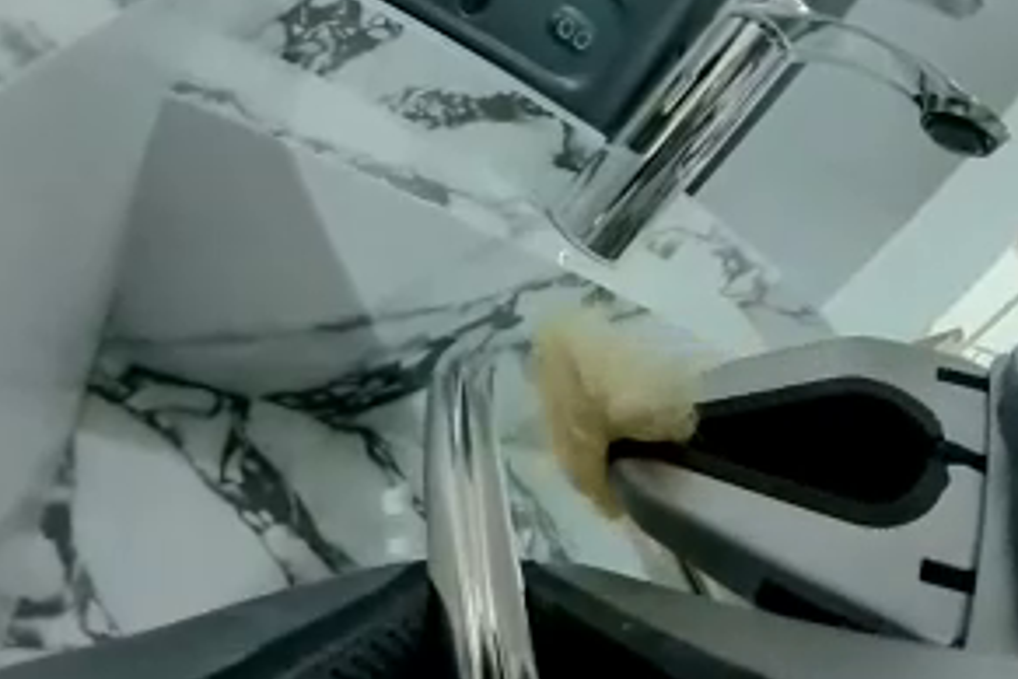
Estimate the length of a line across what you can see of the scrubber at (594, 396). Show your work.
Real size ≈ 4.9 cm
Endpoints: (532, 350), (652, 440)
Apparent size = sqrt((652 - 532)^2 + (440 - 350)^2) = 150 px
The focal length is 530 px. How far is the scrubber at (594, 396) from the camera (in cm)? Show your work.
Depth = focal length * real size / apparent size = 530 * 4.9 / 150 = 17.3 cm
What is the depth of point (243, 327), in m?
0.23
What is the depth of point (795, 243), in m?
0.51
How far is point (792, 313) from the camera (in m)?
0.37
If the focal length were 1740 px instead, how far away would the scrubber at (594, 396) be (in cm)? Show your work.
Depth = focal length * real size / apparent size = 1740 * 4.9 / 150 = 56.8 cm
